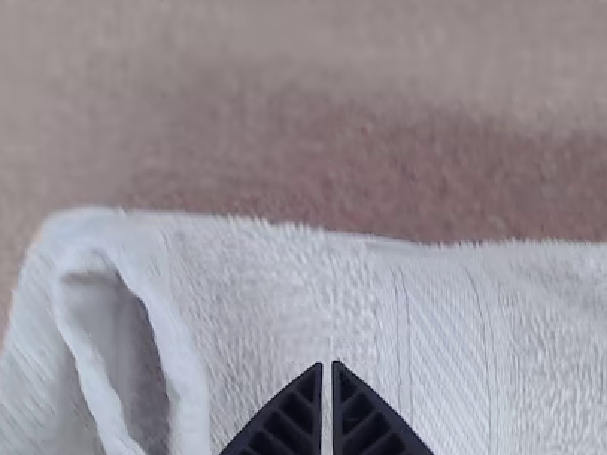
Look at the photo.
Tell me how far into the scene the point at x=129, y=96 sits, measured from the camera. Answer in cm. 23.3 centimetres
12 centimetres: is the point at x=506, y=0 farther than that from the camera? Yes
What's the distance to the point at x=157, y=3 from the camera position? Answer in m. 0.241 metres
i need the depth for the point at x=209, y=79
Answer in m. 0.232 metres
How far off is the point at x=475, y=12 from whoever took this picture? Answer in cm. 23.0 centimetres
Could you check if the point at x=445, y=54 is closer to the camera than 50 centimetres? Yes
